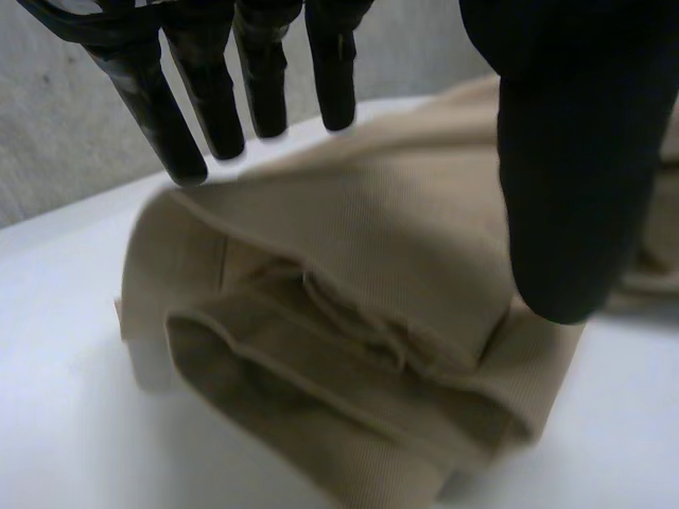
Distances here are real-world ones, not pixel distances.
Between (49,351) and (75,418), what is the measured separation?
86 millimetres

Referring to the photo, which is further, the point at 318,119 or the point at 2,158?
the point at 318,119

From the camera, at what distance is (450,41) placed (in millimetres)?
1061

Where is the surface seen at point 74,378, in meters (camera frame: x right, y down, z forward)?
(-0.188, 0.085, 0.292)

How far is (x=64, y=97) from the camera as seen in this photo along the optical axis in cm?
53.2

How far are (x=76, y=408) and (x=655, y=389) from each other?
0.34 metres

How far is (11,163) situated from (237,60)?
1.182 feet

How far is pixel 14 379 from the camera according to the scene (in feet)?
0.98

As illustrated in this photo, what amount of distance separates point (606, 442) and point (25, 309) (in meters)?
0.45

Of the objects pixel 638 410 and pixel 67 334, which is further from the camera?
pixel 67 334

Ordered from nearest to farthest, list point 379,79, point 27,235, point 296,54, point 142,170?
point 27,235 → point 142,170 → point 296,54 → point 379,79

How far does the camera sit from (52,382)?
0.29 meters

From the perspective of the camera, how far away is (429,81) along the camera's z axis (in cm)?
105.0

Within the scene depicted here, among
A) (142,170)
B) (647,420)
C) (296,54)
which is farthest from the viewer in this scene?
(296,54)

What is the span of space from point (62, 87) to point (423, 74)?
31.20 inches

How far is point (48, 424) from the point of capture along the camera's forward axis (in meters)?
0.26

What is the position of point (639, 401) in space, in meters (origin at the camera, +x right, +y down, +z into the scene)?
(0.157, 0.075, 0.216)

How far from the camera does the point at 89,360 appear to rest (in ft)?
1.00

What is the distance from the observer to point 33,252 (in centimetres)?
45.2

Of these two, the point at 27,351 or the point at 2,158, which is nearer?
the point at 27,351

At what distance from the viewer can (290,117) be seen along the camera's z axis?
780mm

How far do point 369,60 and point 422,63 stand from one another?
0.19m

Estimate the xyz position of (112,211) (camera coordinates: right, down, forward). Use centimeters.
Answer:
(-28.7, -5.9, 52.2)
